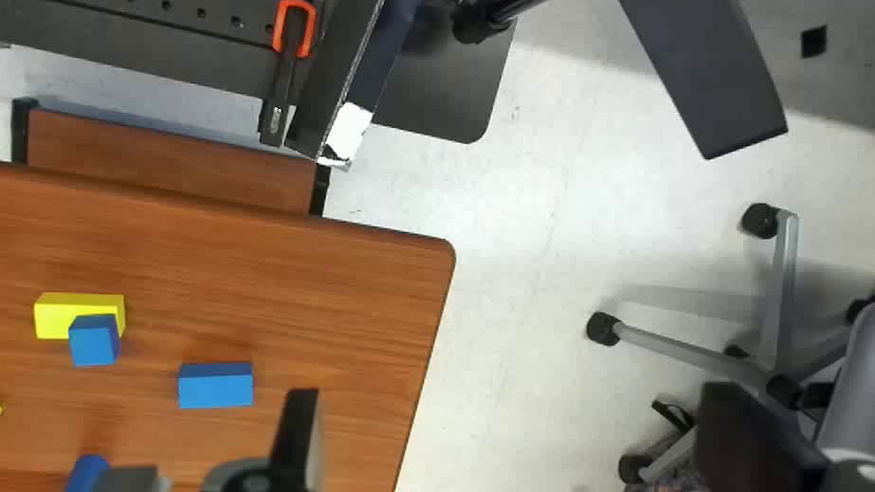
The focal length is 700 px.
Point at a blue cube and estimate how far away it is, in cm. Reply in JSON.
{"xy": [215, 383], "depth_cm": 56.5}
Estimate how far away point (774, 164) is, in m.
1.394
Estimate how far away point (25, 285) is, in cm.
53.7
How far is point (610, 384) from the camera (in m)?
1.544
